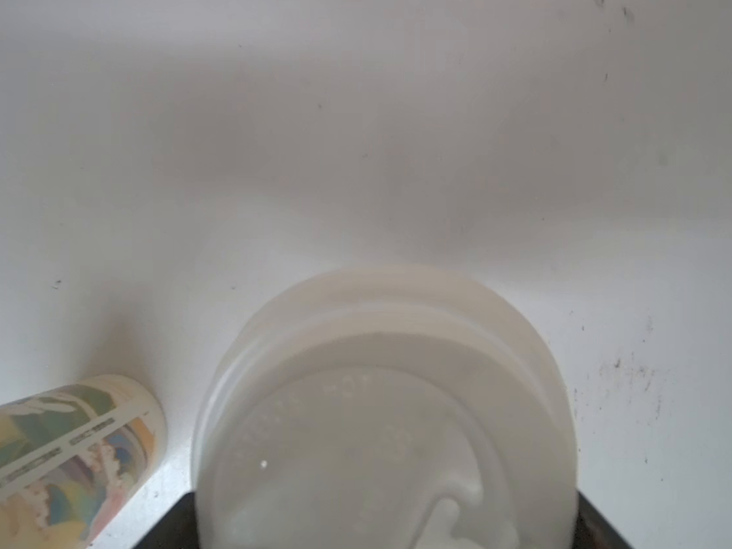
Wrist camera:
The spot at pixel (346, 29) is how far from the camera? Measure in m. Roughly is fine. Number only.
0.23
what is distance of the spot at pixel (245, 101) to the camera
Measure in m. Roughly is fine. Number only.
0.23
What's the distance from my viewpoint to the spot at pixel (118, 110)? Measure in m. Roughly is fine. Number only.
0.23
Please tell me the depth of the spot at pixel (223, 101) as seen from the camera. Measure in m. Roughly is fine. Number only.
0.23
